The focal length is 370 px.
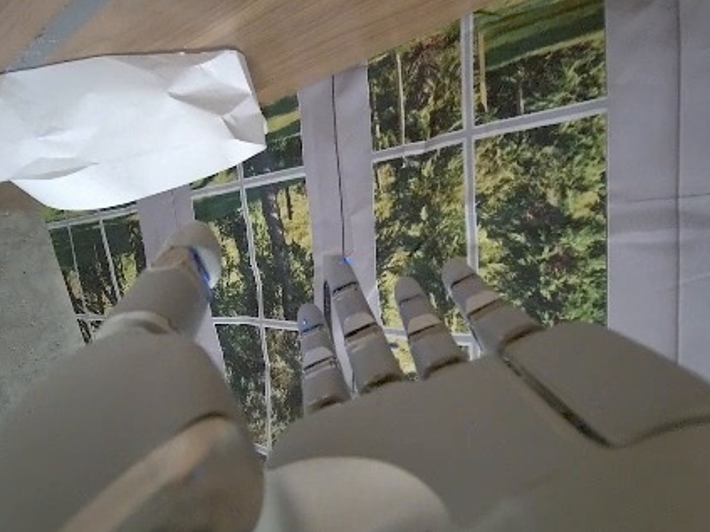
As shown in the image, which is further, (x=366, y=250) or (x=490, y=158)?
(x=366, y=250)

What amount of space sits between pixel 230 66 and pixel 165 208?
1.221ft

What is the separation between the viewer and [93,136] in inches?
13.07

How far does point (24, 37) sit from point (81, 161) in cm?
9.2

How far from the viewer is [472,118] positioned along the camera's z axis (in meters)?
0.401

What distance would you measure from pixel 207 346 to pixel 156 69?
1.502 ft

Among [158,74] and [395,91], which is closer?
[158,74]

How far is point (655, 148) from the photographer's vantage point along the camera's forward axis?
1.094 ft

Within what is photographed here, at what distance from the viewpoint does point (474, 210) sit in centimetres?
40.4

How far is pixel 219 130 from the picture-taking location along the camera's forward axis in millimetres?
355

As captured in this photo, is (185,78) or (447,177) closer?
(185,78)

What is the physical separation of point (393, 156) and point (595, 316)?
0.256m

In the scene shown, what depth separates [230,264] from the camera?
60.4 centimetres

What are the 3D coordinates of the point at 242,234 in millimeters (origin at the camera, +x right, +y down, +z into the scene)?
(-178, -45, 582)

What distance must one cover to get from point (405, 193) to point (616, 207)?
20.0 cm

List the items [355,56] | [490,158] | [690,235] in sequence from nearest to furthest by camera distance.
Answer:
[690,235], [490,158], [355,56]

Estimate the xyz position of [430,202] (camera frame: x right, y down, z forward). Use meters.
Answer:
(0.083, -0.065, 0.428)

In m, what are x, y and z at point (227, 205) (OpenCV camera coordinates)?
(-0.202, -0.087, 0.585)

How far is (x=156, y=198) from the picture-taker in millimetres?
662

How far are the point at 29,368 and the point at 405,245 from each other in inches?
36.07

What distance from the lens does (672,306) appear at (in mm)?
331

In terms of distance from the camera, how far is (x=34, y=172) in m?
0.336

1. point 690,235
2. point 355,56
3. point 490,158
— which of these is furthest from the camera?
point 355,56
